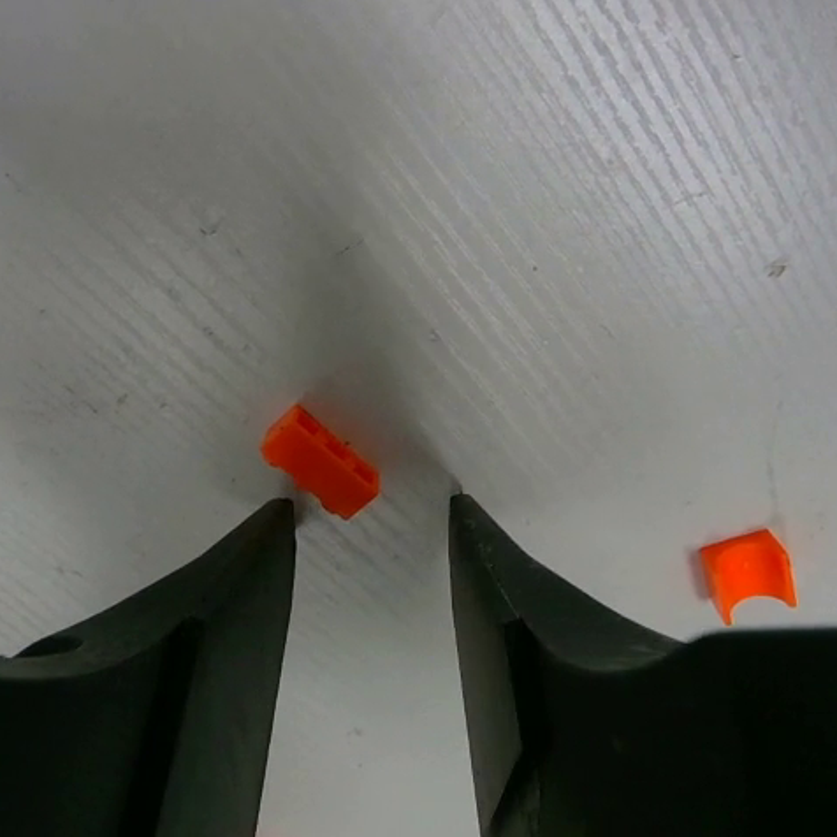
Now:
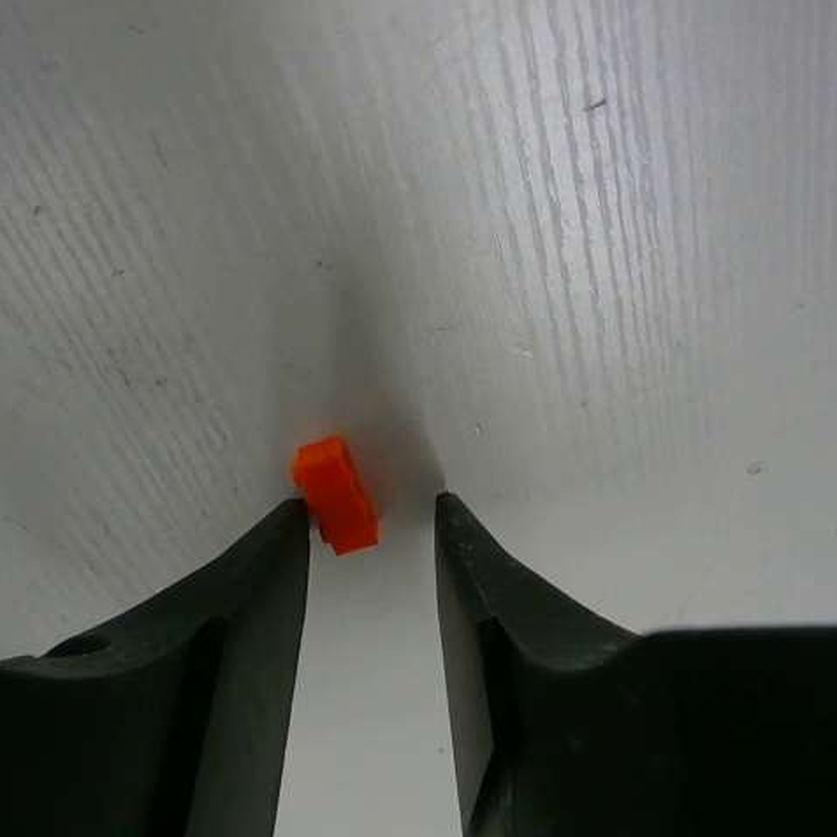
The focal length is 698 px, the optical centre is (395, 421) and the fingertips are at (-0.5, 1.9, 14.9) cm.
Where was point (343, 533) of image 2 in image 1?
[335, 497]
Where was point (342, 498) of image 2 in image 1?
[329, 467]
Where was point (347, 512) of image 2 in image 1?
[336, 478]
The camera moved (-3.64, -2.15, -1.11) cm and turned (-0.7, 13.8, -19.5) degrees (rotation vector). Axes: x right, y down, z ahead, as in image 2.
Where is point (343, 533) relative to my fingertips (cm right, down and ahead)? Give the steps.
In image 1: (335, 497)
Lens distortion: small
Without the rotation = (335, 497) rotated by (0.7, -13.8, 19.5) degrees = (140, 437)
Shift in x = 140 − 343 = -203 px
Pixels from centre = 140 − 395 = -255 px
Depth = (focal length × move right − pixels from centre × move ahead) ÷ shift = (698 × (-3.64) − (-255) × (-1.11)) ÷ (-203) = (-2540.72 − 283.05) ÷ (-203) = -2823.77 ÷ (-203) = 13.9 cm
Right of the camera = (x − centre x) × depth ÷ focal length = (343 − 395) × 13.9 ÷ 698 = -1.0 cm
Down from the camera = (y − centre y) × depth ÷ focal length = (533 − 421) × 13.9 ÷ 698 = 2.2 cm
From the fingertips = (right, down, depth) − fingertips = (-1.0, 2.2, 13.9) − (-0.5, 1.9, 14.9) = (-0.5, 0.3, -1.0) cm
Is that point where the fingertips would close? yes
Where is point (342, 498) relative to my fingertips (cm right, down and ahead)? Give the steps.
In image 1: (329, 467)
Lens distortion: small
Without the rotation = (329, 467) rotated by (0.7, -13.8, 19.5) degrees = (144, 405)
Shift in x = 144 − 342 = -198 px
Pixels from centre = 144 − 395 = -251 px
Depth = (focal length × move right − pixels from centre × move ahead) ÷ shift = (698 × (-3.64) − (-251) × (-1.11)) ÷ (-198) = (-2540.72 − 278.61) ÷ (-198) = -2819.33 ÷ (-198) = 14.2 cm
Right of the camera = (x − centre x) × depth ÷ focal length = (342 − 395) × 14.2 ÷ 698 = -1.1 cm
Down from the camera = (y − centre y) × depth ÷ focal length = (498 − 421) × 14.2 ÷ 698 = 1.6 cm
From the fingertips = (right, down, depth) − fingertips = (-1.1, 1.6, 14.2) − (-0.5, 1.9, 14.9) = (-0.6, -0.3, -0.7) cm
Is that point where the fingertips would close? yes
